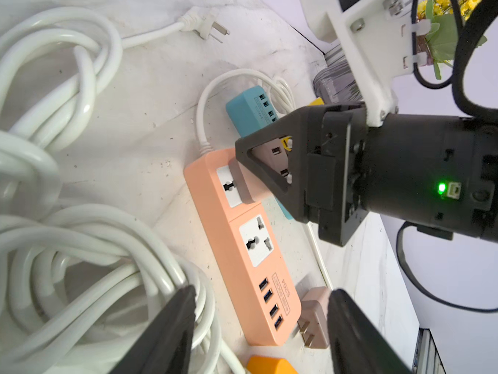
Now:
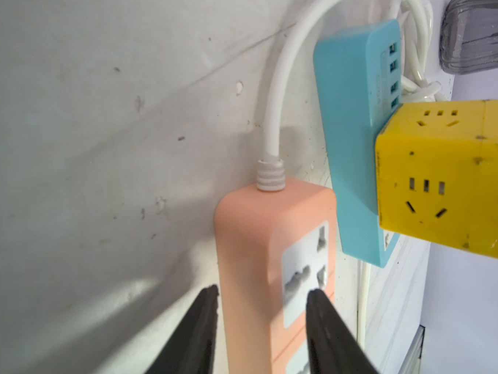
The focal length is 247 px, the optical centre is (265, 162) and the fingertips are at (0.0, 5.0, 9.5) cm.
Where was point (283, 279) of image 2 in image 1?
[221, 182]
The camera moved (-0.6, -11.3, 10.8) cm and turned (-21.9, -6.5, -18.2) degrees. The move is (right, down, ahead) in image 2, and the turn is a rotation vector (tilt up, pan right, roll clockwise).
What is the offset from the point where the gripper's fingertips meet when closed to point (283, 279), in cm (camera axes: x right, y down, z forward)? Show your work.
Same point in image 1: (221, 182)
Lens distortion: small
Corrected for the turn = (221, 182) rotated by (21.9, 6.5, 18.2) degrees = (259, 76)
Disparity in y = 76 - 279 = -203 px
Pixels from centre = 76 - 162 = -86 px
Depth = (focal length * move down - pixels from centre * move ahead) / disparity = (247 * (-11.3) - (-86) * 10.8) / (-203) = (-2791.1 - (-928.8)) / (-203) = -1862.3 / (-203) = 9.2 cm
Right of the camera ~ 0.7 cm
Down from the camera ~ 4.1 cm
From the fingertips = (right, down, depth) - fingertips = (0.7, 4.1, 9.2) - (0.0, 5.0, 9.5) = (0.7, -0.9, -0.3) cm
If I closed now, would that point be between the fingertips? maybe
